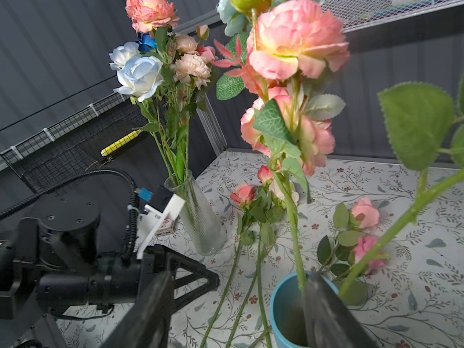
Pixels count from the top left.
[request] If you slide a card upward over the picture from the bottom, which of the bright pink rose seen at (299, 40) or the blue vase disappears later?
[reply] the bright pink rose
[request] Would cropping away the left half of the photo leave the green leaf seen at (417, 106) in it?
[reply] yes
[request] Trimming the picture from its left side, which would disappear sooner: the green leaf or the bright pink rose seen at (299, 40)?
[reply] the bright pink rose
[request] Would a block dropped immediately to the image-right of the flower seen at (140, 78) crowd the space between the flower seen at (140, 78) and the blue vase?
[reply] yes
[request] With y measured downward from the top of the image, whose center has the lower y number, the blue vase or the bright pink rose seen at (299, 40)?
[reply] the bright pink rose
[request] If someone said the camera shows the blue vase on the gripper's right, would you disagree or agree?
[reply] agree
